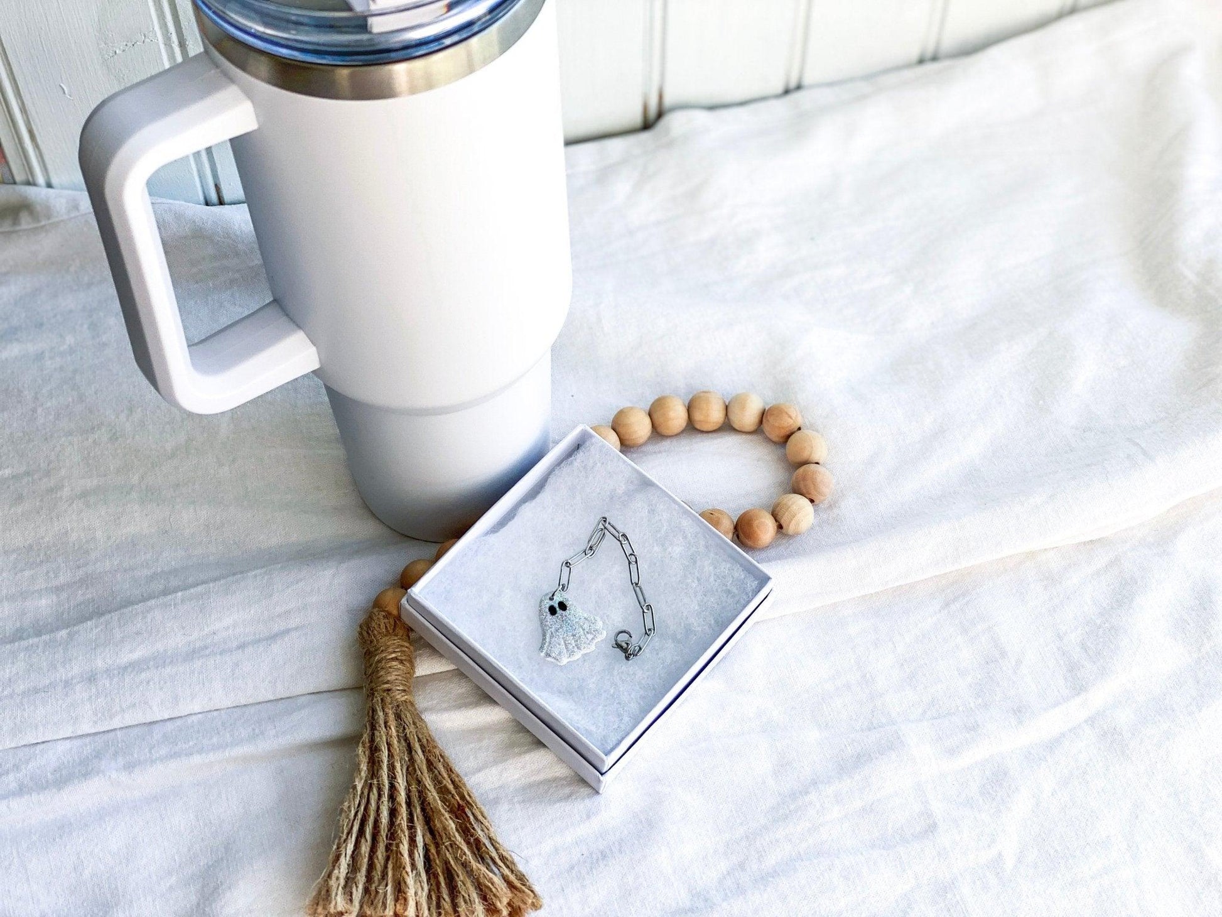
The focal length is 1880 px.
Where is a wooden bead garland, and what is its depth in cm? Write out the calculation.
Location: (741, 421)
Opposite edges: (616, 413), (829, 487)
Size in pixels = sqrt((829 - 616)**2 + (487 - 413)**2) = 225 px
Actual size ~ 8.7 cm
Depth = focal length * actual size / size in pixels = 1880 * 8.7 / 225 = 72.7 cm
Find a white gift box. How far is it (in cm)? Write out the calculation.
Location: (599, 585)
Opposite edges: (405, 618), (771, 585)
Size in pixels = sqrt((771 - 405)**2 + (618 - 585)**2) = 367 px
Actual size ~ 13.0 cm
Depth = focal length * actual size / size in pixels = 1880 * 13.0 / 367 = 66.6 cm
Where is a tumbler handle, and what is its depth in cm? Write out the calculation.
Location: (139, 247)
Opposite edges: (137, 83), (223, 409)
Size in pixels = sqrt((223 - 137)**2 + (409 - 83)**2) = 337 px
Actual size ~ 10.2 cm
Depth = focal length * actual size / size in pixels = 1880 * 10.2 / 337 = 56.9 cm
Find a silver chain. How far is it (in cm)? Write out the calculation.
Location: (632, 576)
Opposite edges: (594, 526), (643, 648)
Size in pixels = sqrt((643 - 594)**2 + (648 - 526)**2) = 131 px
Actual size ~ 4.7 cm
Depth = focal length * actual size / size in pixels = 1880 * 4.7 / 131 = 67.5 cm
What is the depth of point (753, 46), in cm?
83.4
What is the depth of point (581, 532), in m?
0.682
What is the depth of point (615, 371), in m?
0.764
